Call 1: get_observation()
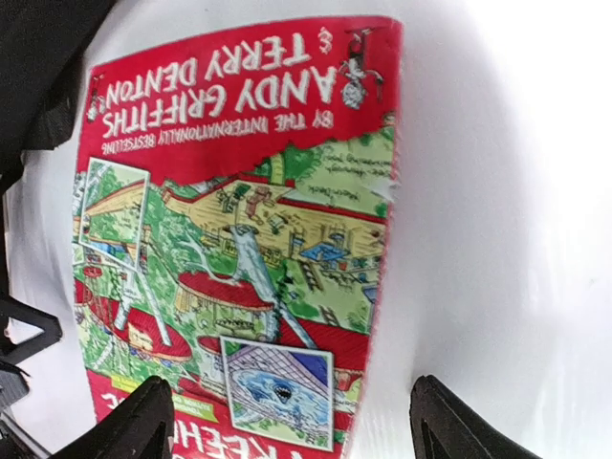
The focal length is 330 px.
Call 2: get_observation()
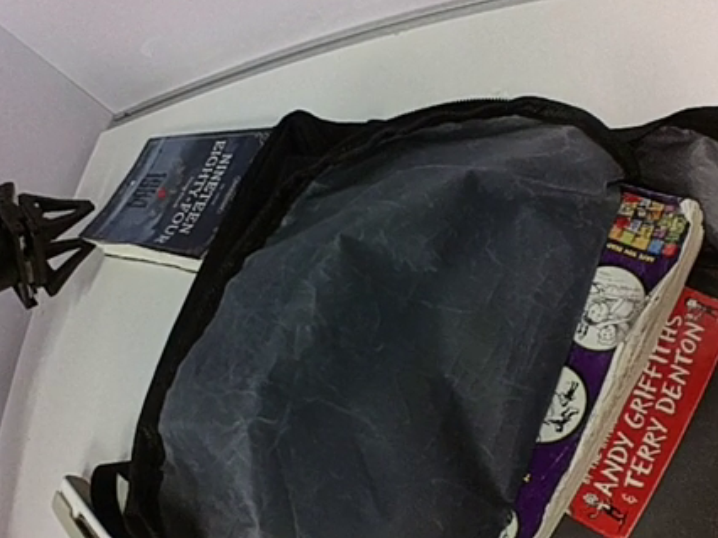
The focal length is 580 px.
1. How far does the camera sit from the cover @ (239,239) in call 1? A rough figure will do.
about 4 inches
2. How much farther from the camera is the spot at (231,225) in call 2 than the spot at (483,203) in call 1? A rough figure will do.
11 inches
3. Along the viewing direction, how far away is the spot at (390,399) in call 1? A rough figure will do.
about 4 inches
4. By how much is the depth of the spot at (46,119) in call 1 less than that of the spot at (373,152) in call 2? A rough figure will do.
4 inches
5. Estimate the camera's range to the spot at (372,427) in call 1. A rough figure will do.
about 4 inches
